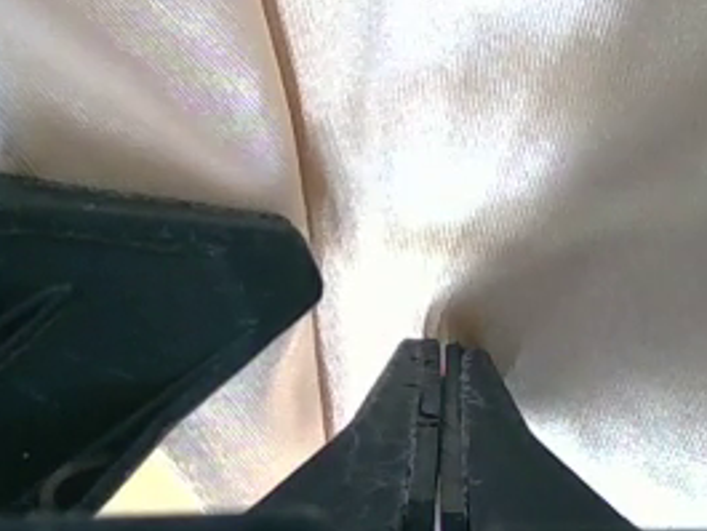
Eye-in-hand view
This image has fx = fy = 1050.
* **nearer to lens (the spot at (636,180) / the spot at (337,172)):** the spot at (636,180)
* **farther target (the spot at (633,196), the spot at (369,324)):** the spot at (369,324)
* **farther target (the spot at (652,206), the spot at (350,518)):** the spot at (652,206)
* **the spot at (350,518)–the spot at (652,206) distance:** 5.8 cm
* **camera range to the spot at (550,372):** 14.1 cm
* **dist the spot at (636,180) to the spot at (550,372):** 3.2 cm
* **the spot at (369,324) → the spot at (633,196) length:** 4.9 cm
